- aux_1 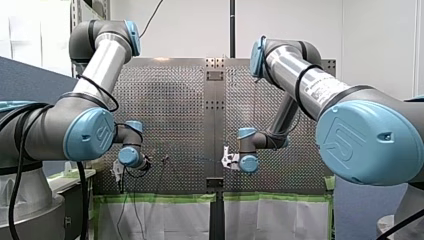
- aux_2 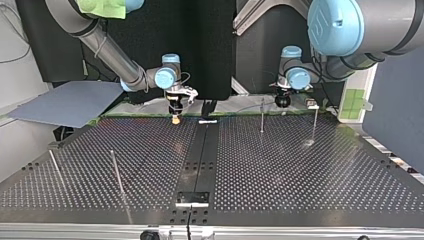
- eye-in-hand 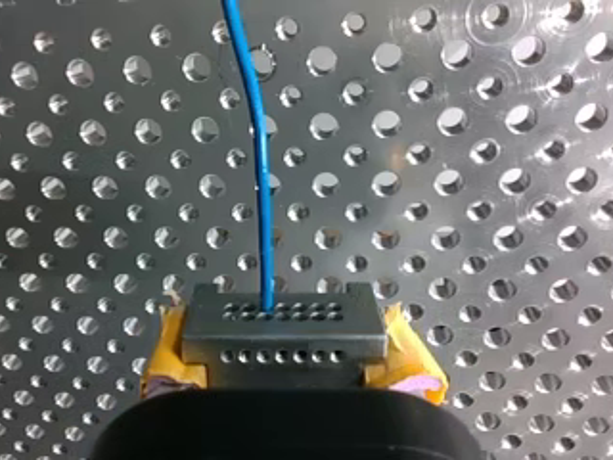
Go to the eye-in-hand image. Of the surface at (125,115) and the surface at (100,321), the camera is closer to the surface at (125,115).
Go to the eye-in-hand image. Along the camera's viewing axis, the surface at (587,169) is 18.8cm out.
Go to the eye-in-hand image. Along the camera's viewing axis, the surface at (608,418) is 22.5cm out.
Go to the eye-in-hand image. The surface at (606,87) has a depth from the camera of 17.6cm.
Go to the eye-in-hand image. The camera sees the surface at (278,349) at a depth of 11.5cm.
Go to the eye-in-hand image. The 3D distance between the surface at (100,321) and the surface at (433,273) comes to 13.3cm.
